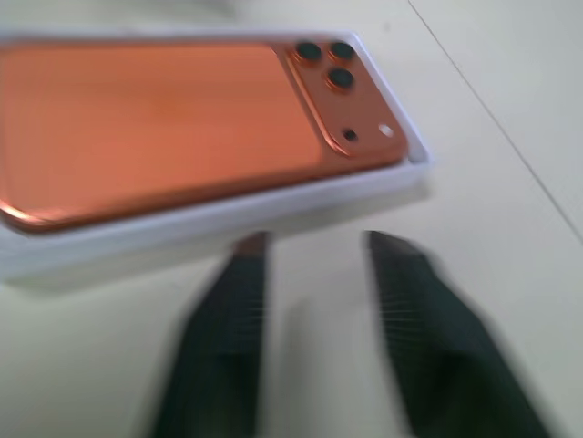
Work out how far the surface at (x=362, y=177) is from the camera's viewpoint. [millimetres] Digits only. 154
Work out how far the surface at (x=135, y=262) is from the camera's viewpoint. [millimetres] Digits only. 121
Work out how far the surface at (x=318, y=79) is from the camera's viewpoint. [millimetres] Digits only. 170
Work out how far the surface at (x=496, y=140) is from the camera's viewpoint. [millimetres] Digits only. 210
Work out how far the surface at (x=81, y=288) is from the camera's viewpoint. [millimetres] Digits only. 114
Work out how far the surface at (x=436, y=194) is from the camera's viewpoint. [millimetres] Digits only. 176
